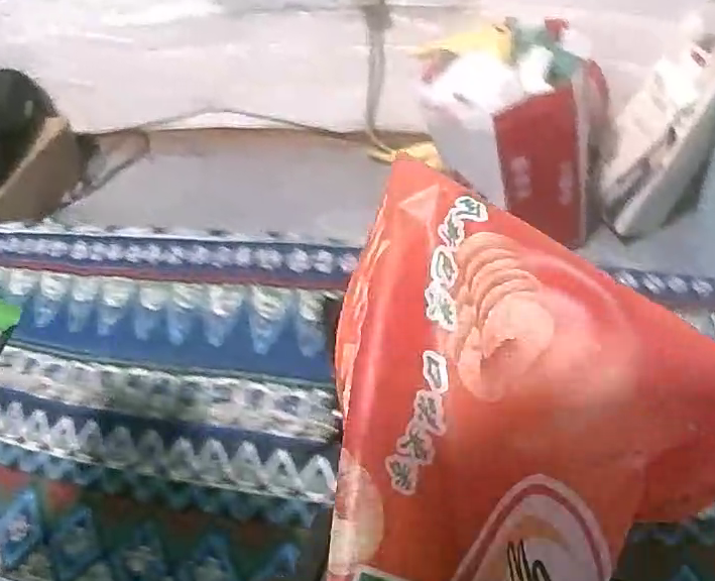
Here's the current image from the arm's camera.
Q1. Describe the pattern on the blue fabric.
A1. It has horizontal bands of zigzags, diamonds and other geometric shapes.

Q2. Which has more distance from the camera: the point at (x=546, y=205) or the point at (x=368, y=132)?
A2. Comparing the point at (x=368, y=132) with the point at (x=546, y=205), the object at greater depth is the point at (x=368, y=132).

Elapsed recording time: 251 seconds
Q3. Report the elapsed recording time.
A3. The elapsed recording time is 251 seconds.

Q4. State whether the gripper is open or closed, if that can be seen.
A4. Can't tell; gripper not clearly visible.

Q5. So how far away from us is the point at (x=286, y=45) in this picture?
A5. The camera is separated from the point at (x=286, y=45) by 0.866 m.

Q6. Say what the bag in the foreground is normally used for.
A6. It is normally used for packaging and keeping snack food such as chips.

Q7. Which one is more in the foreground, the point at (x=4, y=572) or the red snack bag at (x=503, y=489)?
A7. Of the red snack bag at (x=503, y=489) and the point at (x=4, y=572), the one nearer the lens is the red snack bag at (x=503, y=489).

